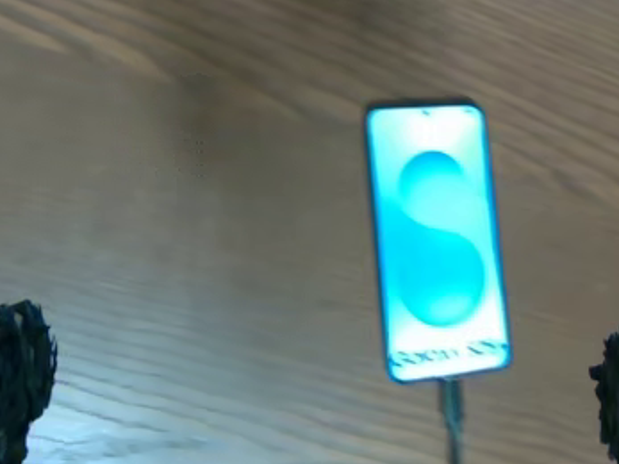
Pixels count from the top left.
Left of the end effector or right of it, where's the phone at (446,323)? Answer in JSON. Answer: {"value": "right"}
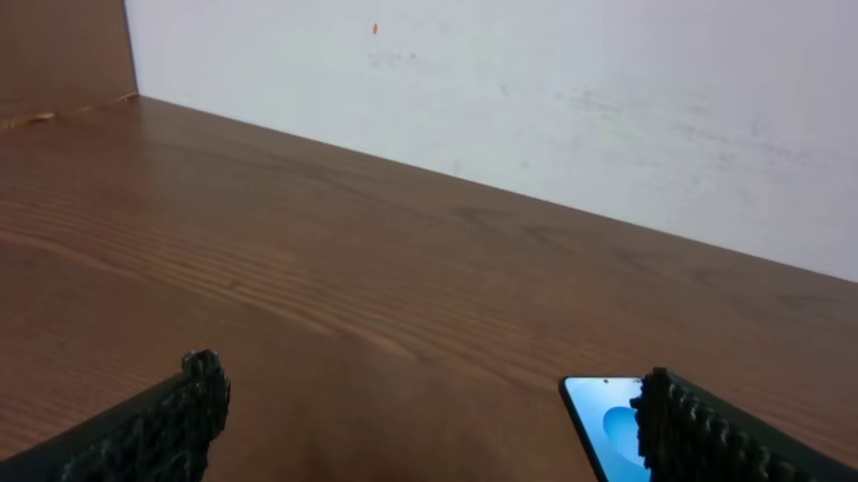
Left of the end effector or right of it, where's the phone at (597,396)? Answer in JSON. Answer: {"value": "right"}
